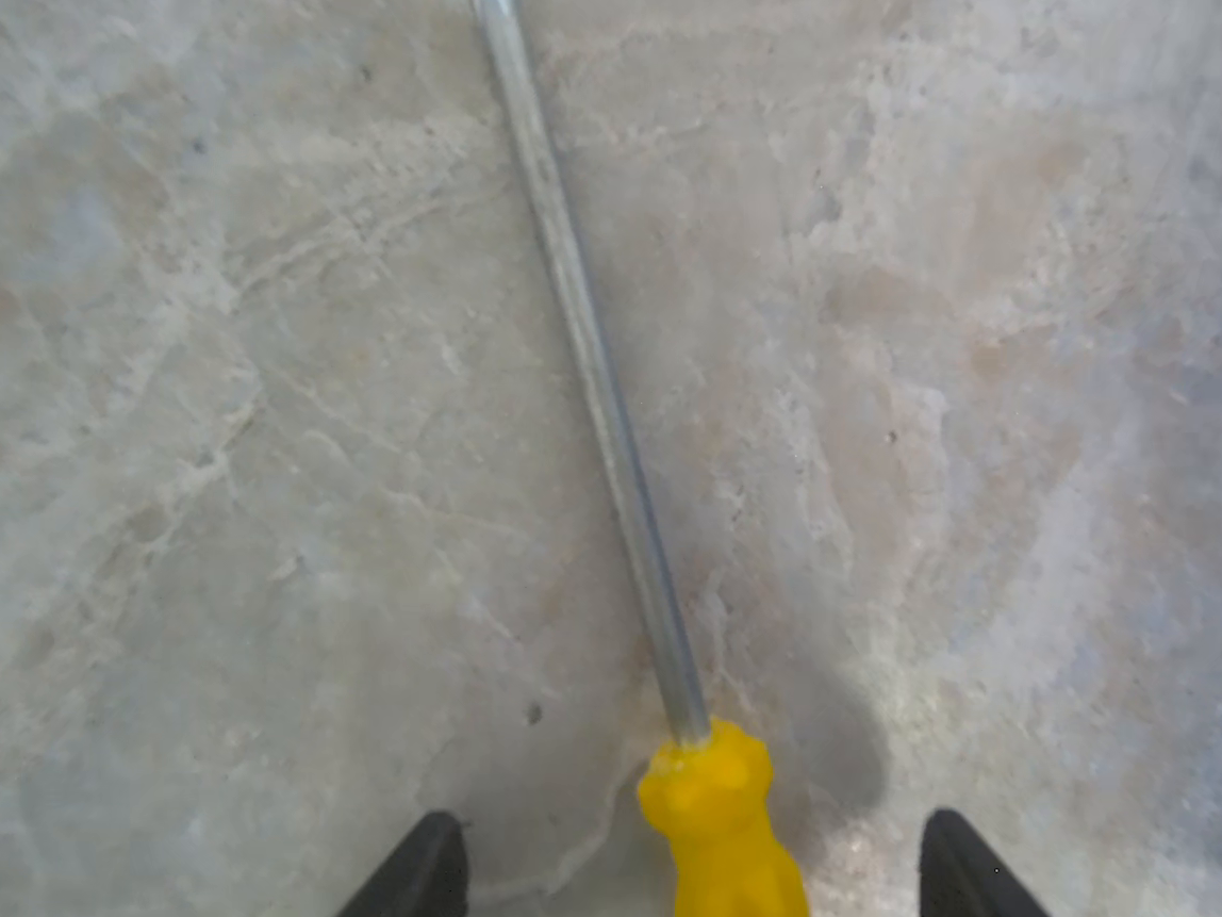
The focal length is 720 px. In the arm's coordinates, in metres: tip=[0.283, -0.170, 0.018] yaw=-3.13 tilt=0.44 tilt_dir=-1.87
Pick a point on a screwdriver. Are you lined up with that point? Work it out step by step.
Screwdriver: at (615, 437)
Going straight down, the gripper lands at: (690, 847)
Error right in the picture ≈ -0.009 m
Error up in the picture ≈ 0.050 m
Picture right, in the arm's axes = (cos(yaw), sin(yaw)) = (cos(-3.13), sin(-3.13)) = (-1.000, -0.012)
Picture up, in the arm's axes = (-sin(yaw), cos(yaw)) = (0.012, -1.000)
Move = error right × picture right + error up × picture up = -0.009 × (-1.000, -0.012) + 0.050 × (0.012, -1.000) = (0.010, -0.050) m
New position = tip + move = (0.283, -0.170) + (0.010, -0.050) = (0.293, -0.220) m
Length of the move = √(0.010² + (-0.050)²) = 0.051 m
Lined up (within 0.02 m)? 0.051 ≥ 0.02, so no
